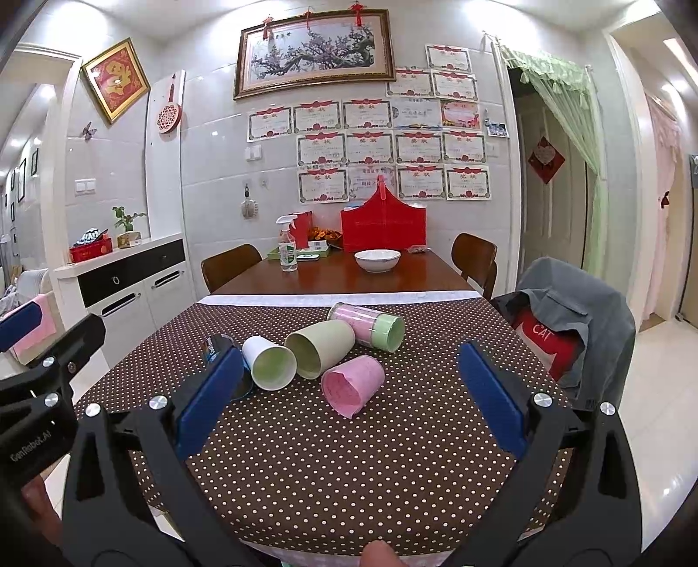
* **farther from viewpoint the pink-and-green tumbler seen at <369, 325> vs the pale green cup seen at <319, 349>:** pink-and-green tumbler
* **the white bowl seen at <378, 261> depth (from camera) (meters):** 0.92
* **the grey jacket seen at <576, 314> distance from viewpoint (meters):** 0.50
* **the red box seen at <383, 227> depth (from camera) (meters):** 1.29
